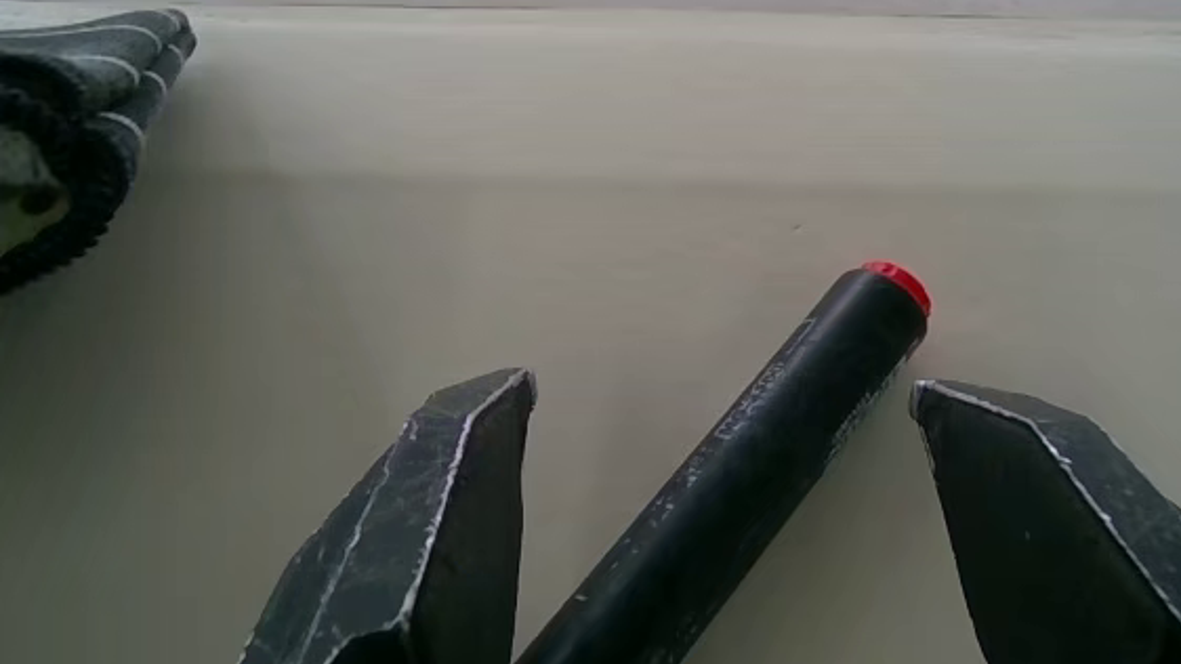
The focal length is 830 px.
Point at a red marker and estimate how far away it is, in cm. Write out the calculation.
Location: (715, 501)
Edge pixels: (675, 476), (764, 550)
Apparent span = sqrt((764 - 675)**2 + (550 - 476)**2) = 116 px
Physical span ~ 1.8 cm
Distance from the camera = focal length * physical span / apparent span = 830 * 1.8 / 116 = 12.9 cm
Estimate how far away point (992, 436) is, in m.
0.084
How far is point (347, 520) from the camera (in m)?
0.065
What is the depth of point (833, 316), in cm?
14.5
